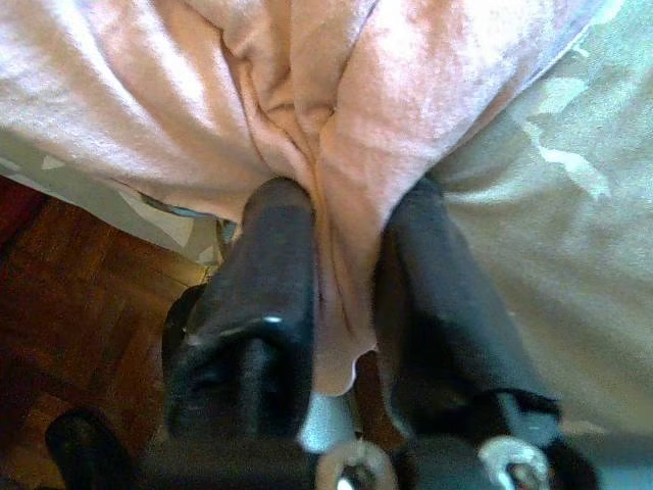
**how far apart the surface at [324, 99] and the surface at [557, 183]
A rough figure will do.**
around 5 cm

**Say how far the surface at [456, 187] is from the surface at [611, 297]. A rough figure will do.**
around 4 cm

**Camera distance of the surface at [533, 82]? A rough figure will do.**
around 8 cm

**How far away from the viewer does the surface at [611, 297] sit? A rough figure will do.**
around 8 cm

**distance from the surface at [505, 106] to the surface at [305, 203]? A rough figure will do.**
around 4 cm

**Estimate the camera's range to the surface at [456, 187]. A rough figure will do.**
around 9 cm

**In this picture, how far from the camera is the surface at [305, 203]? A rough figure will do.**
around 7 cm

